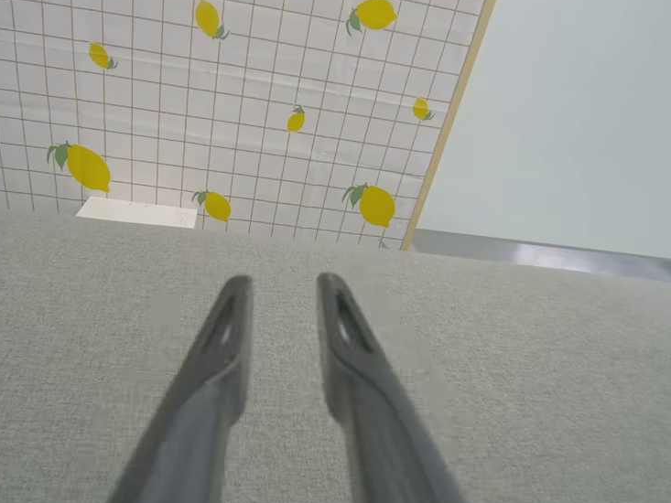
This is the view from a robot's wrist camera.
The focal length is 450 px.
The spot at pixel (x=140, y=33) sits 0.707 meters from the camera.
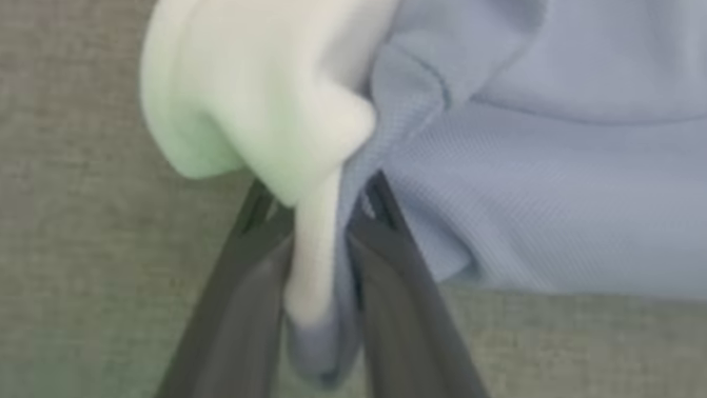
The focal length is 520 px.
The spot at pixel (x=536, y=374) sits 0.132 meters from the camera.
